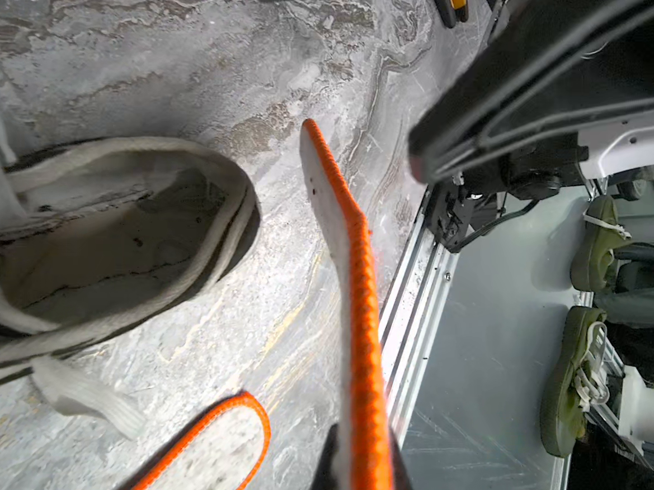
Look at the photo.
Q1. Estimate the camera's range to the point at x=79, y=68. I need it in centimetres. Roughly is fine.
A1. About 23 centimetres.

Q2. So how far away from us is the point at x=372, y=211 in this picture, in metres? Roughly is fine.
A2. About 0.37 metres.

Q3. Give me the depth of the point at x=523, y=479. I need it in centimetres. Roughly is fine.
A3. About 55 centimetres.

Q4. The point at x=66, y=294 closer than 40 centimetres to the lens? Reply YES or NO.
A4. YES.

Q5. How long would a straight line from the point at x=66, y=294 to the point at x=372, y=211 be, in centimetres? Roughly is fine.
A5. About 25 centimetres.

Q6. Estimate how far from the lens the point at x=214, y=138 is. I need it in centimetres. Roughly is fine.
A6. About 27 centimetres.

